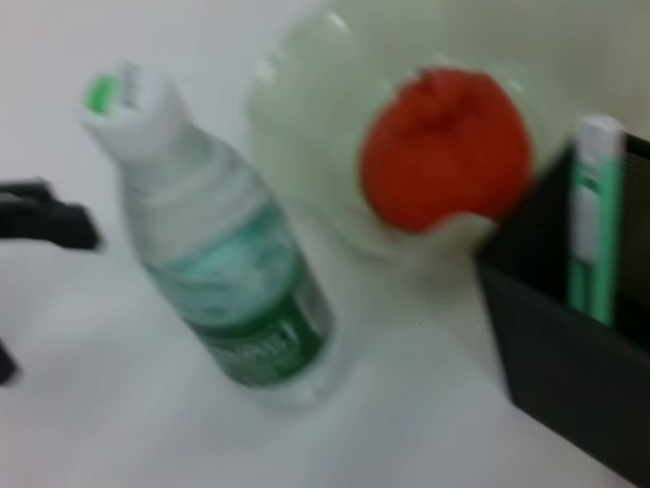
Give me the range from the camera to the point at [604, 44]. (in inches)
16.8 in.
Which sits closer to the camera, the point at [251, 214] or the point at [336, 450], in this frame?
The point at [251, 214].
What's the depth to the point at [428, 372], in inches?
14.8 in.
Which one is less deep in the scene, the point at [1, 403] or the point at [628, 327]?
The point at [628, 327].
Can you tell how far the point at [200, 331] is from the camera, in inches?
13.0 in.
